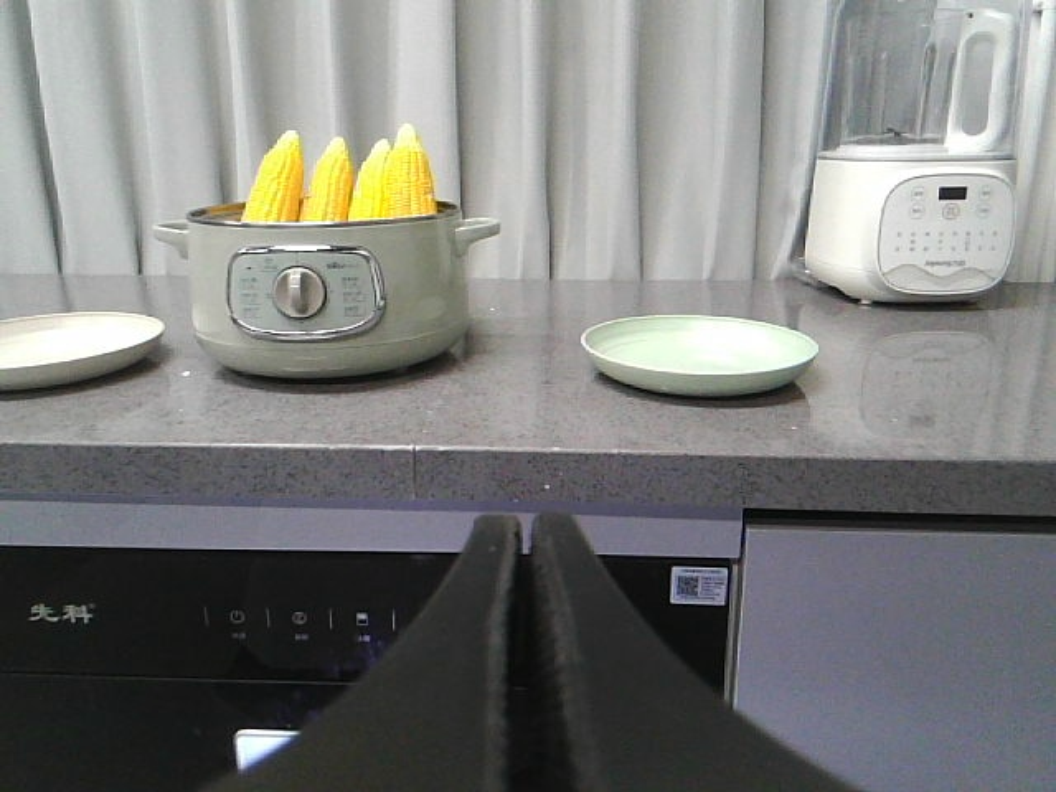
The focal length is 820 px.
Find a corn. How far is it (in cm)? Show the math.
Position in the image: (342, 180)
Opposite edges: (312, 177), (354, 186)
Size in pixels = √((354 - 312)² + (186 - 177)²) = 43 px
Physical size ≈ 4.1 cm
Distance = focal length · physical size / size in pixels = 820 · 4.1 / 43 = 78.2 cm
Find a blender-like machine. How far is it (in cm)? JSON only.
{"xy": [916, 157], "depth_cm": 91.4}
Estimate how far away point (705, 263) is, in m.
1.152
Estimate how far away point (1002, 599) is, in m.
0.573
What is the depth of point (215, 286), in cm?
66.0
